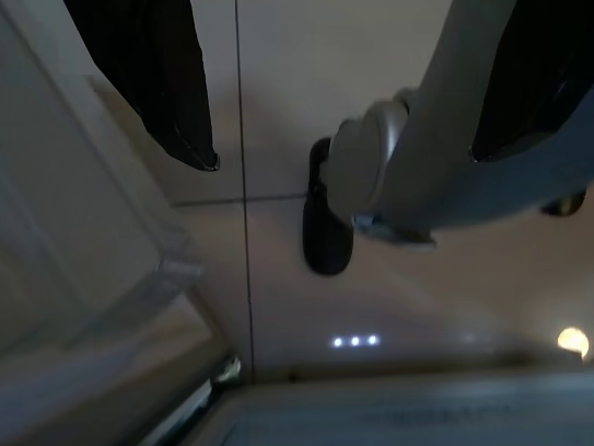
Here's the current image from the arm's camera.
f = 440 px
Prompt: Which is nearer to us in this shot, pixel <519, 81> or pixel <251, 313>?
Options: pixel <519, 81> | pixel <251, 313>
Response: pixel <519, 81>

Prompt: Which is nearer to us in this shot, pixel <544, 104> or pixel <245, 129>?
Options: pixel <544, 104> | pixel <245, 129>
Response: pixel <544, 104>

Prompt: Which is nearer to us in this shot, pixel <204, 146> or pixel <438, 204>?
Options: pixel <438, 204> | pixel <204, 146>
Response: pixel <204, 146>

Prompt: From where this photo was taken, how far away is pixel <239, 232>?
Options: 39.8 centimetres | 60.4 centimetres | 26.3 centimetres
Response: 60.4 centimetres

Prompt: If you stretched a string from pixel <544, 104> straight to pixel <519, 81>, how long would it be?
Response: 0.8 centimetres.

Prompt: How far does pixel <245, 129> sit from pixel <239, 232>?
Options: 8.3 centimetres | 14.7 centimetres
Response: 14.7 centimetres

